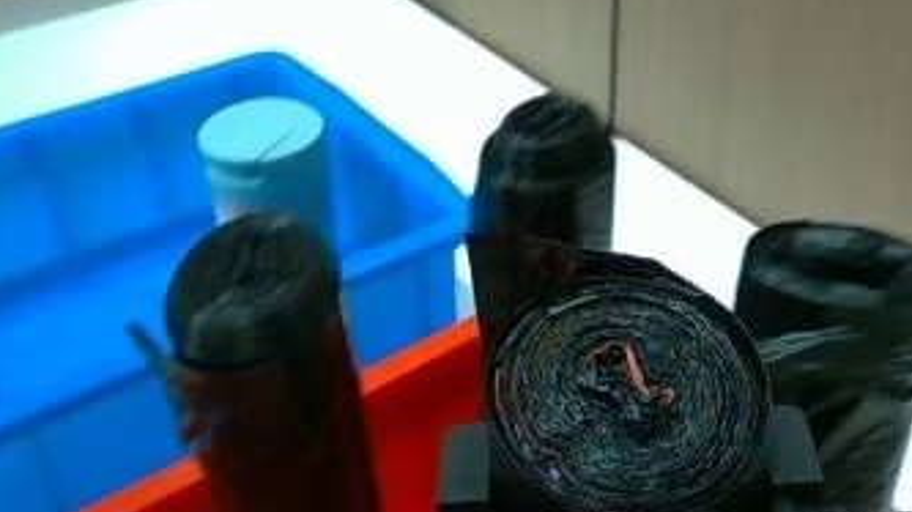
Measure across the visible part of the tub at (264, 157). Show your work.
Physical size ≈ 4.7 cm
Edge pixels: (205, 173), (328, 166)
Size in the image = sqrt((328 - 205)^2 + (173 - 166)^2) = 123 px
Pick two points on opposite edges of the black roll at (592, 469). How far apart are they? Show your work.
Physical size ≈ 3.5 cm
Edge pixels: (494, 469), (760, 469)
Size in the image = 760 - 494 = 266 px
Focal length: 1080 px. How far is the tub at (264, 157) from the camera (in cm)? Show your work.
Depth = focal length * physical size / size in the image = 1080 * 4.7 / 123 = 41.3 cm
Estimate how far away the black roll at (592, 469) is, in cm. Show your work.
Depth = focal length * physical size / size in the image = 1080 * 3.5 / 266 = 14.2 cm
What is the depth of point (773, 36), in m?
0.483
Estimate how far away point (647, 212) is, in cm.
54.0
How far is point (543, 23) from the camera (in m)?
0.623
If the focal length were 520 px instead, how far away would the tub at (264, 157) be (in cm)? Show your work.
Depth = focal length * physical size / size in the image = 520 * 4.7 / 123 = 19.9 cm
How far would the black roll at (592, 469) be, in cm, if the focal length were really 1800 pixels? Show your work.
Depth = focal length * physical size / size in the image = 1800 * 3.5 / 266 = 23.7 cm
